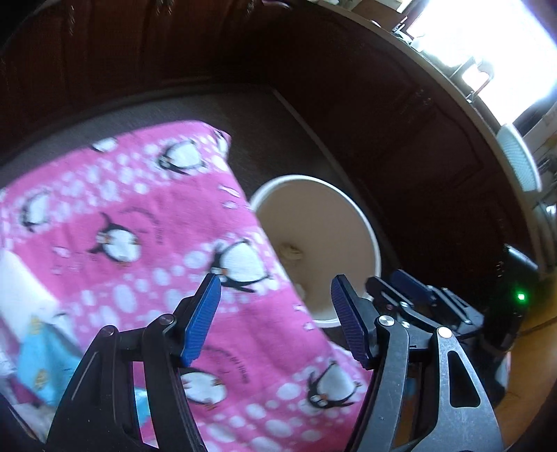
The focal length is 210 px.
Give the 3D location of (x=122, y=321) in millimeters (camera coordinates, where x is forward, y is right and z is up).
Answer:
(137, -132, -81)

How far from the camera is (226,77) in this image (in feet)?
3.341

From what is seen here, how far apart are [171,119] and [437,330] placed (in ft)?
3.900

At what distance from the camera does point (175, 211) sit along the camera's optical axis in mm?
196

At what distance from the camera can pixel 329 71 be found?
0.878 m

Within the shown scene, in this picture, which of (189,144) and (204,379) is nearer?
(204,379)

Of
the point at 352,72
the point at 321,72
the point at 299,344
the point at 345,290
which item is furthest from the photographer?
the point at 321,72

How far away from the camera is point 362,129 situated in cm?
89.5

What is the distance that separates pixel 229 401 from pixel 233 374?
2.8 cm

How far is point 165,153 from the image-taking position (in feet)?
0.713

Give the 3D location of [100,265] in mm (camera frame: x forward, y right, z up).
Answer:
(146, -161, -35)

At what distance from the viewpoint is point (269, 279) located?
0.206 metres

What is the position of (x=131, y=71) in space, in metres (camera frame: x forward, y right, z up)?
(0.640, -0.691, 0.752)

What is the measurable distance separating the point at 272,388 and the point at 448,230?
939 mm

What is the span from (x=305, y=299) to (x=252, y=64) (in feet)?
4.179

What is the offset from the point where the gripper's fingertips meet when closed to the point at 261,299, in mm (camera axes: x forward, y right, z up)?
(60, -13, -31)

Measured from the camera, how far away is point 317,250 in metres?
0.513

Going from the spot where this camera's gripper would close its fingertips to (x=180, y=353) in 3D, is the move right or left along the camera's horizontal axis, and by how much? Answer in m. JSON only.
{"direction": "left", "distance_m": 0.034}

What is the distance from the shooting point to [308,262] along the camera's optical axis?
1.803ft

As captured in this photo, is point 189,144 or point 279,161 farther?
point 279,161

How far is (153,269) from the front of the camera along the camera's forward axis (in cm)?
16.7

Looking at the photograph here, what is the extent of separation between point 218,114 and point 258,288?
43.61 inches

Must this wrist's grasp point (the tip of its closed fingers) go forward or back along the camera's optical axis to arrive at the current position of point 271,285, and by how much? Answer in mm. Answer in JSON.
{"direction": "forward", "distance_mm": 73}

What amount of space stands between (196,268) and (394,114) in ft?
3.125

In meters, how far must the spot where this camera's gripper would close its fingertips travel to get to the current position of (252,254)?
0.084

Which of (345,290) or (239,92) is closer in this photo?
(345,290)

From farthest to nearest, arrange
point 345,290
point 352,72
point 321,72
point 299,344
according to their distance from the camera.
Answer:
point 321,72 > point 352,72 > point 299,344 > point 345,290
